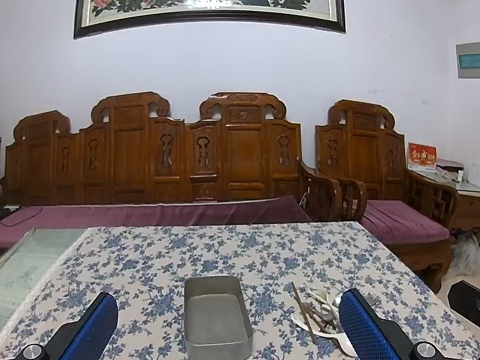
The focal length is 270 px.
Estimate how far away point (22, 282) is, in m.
0.621
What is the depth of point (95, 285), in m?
0.643
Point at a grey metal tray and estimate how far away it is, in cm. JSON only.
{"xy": [217, 325], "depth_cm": 53.2}
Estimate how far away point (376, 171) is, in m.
1.639
